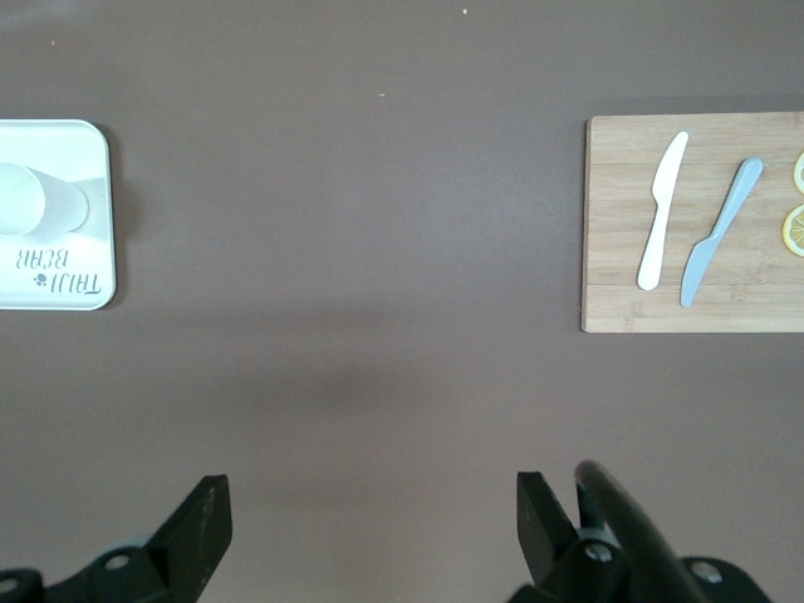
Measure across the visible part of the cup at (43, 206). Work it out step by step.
Actual span ≈ 6.2 cm
Edge pixels: (43, 173), (43, 233)
Span in the image = 233 - 173 = 60 px
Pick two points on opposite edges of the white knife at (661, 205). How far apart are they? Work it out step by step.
Actual span ≈ 17.0 cm
Edge pixels: (644, 289), (676, 134)
Span in the image = √((676 - 644)² + (289 - 134)²) = 158 px
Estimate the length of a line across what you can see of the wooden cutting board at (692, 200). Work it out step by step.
Actual span ≈ 23.6 cm
Edge pixels: (692, 114), (692, 331)
Span in the image = 331 - 114 = 217 px
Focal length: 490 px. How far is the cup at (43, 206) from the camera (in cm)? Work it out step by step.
Distance from the camera = focal length × actual span / span in the image = 490 × 6.2 / 60 = 50.6 cm
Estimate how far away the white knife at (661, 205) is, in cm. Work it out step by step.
Distance from the camera = focal length × actual span / span in the image = 490 × 17.0 / 158 = 52.7 cm
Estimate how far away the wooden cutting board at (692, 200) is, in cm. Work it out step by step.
Distance from the camera = focal length × actual span / span in the image = 490 × 23.6 / 217 = 53.3 cm
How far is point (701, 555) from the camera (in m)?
0.58
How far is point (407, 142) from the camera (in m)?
0.55
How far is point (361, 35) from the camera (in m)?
0.54
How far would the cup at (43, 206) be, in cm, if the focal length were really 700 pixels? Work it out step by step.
Distance from the camera = focal length × actual span / span in the image = 700 × 6.2 / 60 = 72.3 cm
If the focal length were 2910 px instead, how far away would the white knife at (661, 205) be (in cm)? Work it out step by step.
Distance from the camera = focal length × actual span / span in the image = 2910 × 17.0 / 158 = 313.1 cm
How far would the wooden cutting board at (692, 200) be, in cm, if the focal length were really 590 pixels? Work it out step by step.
Distance from the camera = focal length × actual span / span in the image = 590 × 23.6 / 217 = 64.2 cm
